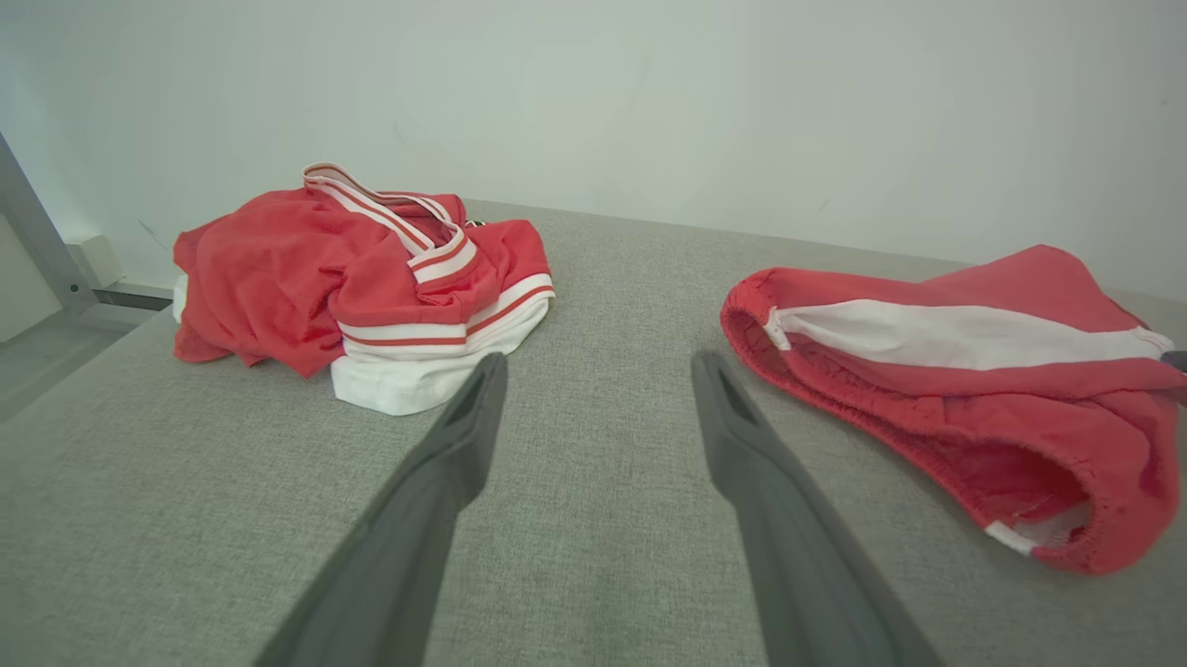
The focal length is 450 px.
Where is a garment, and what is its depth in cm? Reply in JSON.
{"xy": [344, 279], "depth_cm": 23.2}
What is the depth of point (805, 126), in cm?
56.2
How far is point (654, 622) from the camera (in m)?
0.166
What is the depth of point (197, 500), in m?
0.186
